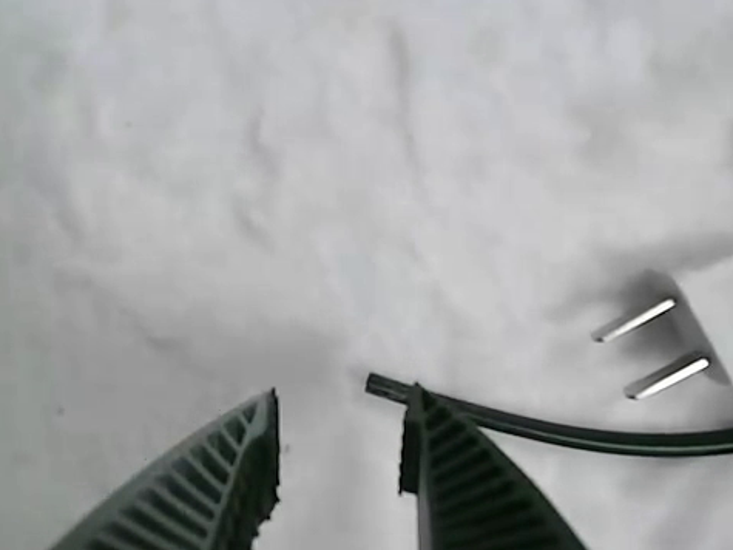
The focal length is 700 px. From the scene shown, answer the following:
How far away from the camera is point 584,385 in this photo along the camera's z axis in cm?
13.0

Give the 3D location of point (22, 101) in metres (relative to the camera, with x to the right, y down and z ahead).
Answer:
(-0.064, -0.032, 0.127)

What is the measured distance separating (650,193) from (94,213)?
10.0cm

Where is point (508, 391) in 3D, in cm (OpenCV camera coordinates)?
(2.6, 2.1, 13.1)

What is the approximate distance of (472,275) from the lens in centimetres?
12.8

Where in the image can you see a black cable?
[567, 433]

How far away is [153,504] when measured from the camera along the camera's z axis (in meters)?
0.090

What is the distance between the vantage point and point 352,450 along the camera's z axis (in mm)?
134

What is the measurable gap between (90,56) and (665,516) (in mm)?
135

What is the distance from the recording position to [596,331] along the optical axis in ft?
0.421

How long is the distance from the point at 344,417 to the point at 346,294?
24 mm

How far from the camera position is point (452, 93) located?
0.123m

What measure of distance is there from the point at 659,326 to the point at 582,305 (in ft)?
0.043

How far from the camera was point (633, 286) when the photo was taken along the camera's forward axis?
0.127m

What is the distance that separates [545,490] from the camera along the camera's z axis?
134 mm
